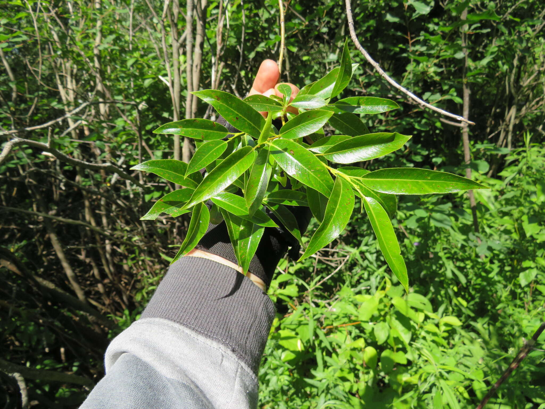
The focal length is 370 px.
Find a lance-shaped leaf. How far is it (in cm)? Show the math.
Location: (416, 181)
Edge pixels: (360, 179), (487, 188)
Size in the image = √((487 - 360)² + (188 - 179)²) = 127 px
Physical size ≈ 9.6 cm
Depth = focal length · physical size / size in the image = 370 · 9.6 / 127 = 28.0 cm
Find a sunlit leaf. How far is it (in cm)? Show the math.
Location: (333, 217)
Edge pixels: (300, 260), (349, 185)
Size in the image = √((349 - 300)² + (260 - 185)²) = 90 px
Physical size ≈ 6.7 cm
Depth = focal length · physical size / size in the image = 370 · 6.7 / 90 = 27.5 cm
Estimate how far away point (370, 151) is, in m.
0.301
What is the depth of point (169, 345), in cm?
37.2
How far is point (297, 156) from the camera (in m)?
0.290
